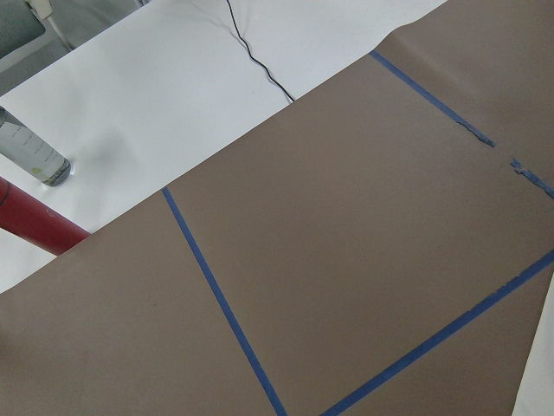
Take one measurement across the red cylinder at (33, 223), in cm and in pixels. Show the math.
Physical size ≈ 5.9 cm
Edges: (24, 238), (44, 205)
Apparent size = √((44 − 24)² + (238 − 205)²) = 39 px
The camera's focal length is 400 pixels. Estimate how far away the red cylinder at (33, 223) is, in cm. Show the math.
Depth = focal length × physical size / apparent size = 400 × 5.9 / 39 = 60.5 cm
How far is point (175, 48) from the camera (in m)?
0.966
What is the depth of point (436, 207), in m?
0.503
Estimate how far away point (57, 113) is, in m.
0.966
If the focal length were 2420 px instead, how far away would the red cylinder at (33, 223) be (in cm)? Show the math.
Depth = focal length × physical size / apparent size = 2420 × 5.9 / 39 = 366.1 cm
